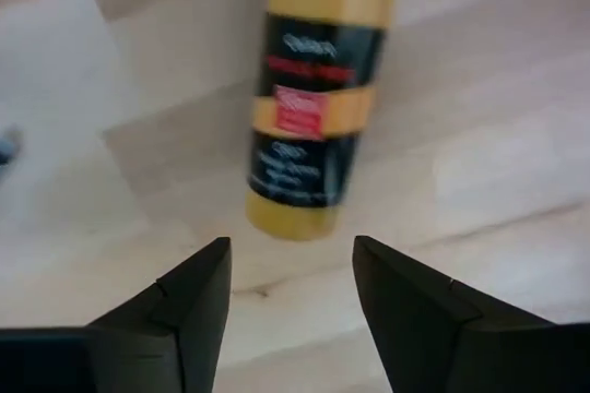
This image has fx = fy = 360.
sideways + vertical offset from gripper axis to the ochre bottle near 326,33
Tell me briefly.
About 0.004 m right and 0.062 m up.

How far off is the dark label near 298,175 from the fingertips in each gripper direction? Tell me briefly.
0.001 m left, 0.025 m up and 0.002 m forward, relative to the hand.

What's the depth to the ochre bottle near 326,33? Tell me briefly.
Maybe 0.085 m.

